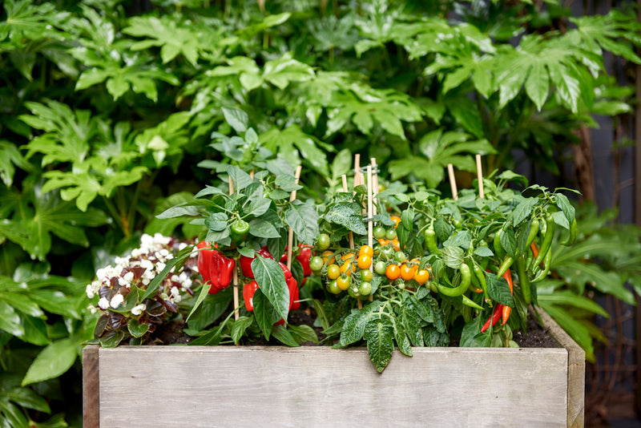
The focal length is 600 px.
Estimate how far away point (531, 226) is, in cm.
97.9
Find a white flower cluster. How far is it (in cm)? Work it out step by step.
Location: (141, 273)
Opposite edges: (87, 296), (195, 252)
Span in the image = √((195 - 87)² + (296 - 252)²) = 117 px
Actual span ≈ 22.5 cm
Distance from the camera = focal length × actual span / span in the image = 600 × 22.5 / 117 = 115.4 cm
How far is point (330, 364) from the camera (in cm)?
101.6
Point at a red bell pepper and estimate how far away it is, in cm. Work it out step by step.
Location: (215, 268)
Opposite edges: (202, 241), (224, 288)
Span in the image = √((224 - 202)² + (288 - 241)²) = 52 px
Actual span ≈ 9.2 cm
Distance from the camera = focal length × actual span / span in the image = 600 × 9.2 / 52 = 106.2 cm
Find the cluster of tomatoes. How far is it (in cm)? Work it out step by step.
Location: (367, 264)
Opposite edges: (309, 264), (429, 268)
Span in the image = √((429 - 309)² + (268 - 264)²) = 120 px
Actual span ≈ 21.2 cm
Distance from the camera = focal length × actual span / span in the image = 600 × 21.2 / 120 = 106.0 cm
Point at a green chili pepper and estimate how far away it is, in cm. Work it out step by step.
Location: (546, 239)
Opposite edges: (537, 264), (551, 215)
Span in the image = √((551 - 537)² + (264 - 215)²) = 51 px
Actual span ≈ 8.5 cm
Distance from the camera = focal length × actual span / span in the image = 600 × 8.5 / 51 = 100.0 cm
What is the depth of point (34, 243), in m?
1.505
